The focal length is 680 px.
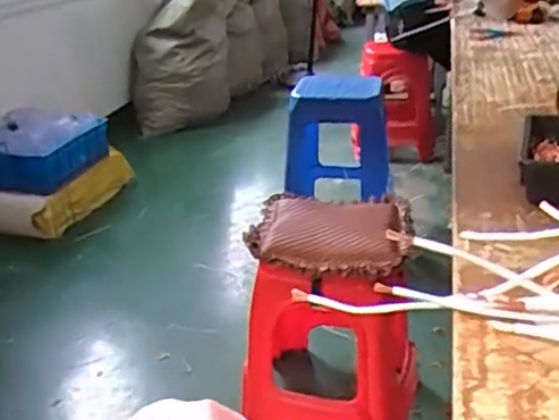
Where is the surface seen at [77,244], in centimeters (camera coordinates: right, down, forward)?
(-66.9, 11.5, 221.6)

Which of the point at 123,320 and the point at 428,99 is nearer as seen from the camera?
the point at 123,320

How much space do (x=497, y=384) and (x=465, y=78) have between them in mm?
995

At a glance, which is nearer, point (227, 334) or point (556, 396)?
point (556, 396)

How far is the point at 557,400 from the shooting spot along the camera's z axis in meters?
0.54

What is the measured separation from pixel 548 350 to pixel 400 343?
0.80 m

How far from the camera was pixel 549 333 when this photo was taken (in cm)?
61.5

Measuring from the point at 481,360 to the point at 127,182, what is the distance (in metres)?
2.21

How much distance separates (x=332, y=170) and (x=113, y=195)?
2.910 feet

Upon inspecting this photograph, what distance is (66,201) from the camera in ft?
8.18

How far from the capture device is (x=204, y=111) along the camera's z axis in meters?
2.94

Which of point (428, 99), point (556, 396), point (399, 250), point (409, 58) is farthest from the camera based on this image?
point (428, 99)

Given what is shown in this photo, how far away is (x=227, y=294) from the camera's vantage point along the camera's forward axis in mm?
1900

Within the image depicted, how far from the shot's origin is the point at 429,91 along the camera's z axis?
2.65 m

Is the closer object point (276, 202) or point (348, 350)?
point (276, 202)

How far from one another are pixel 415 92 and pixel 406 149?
24.8 cm

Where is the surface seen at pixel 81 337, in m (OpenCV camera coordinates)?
(-0.569, 0.366, 1.919)

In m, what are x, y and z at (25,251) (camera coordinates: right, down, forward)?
(-0.874, 0.142, 2.294)

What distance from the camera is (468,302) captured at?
65.0cm

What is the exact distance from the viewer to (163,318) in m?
1.86

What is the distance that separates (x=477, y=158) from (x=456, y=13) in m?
1.10

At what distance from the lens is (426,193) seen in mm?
2538

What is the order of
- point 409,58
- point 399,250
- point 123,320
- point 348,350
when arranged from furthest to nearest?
point 409,58, point 123,320, point 348,350, point 399,250
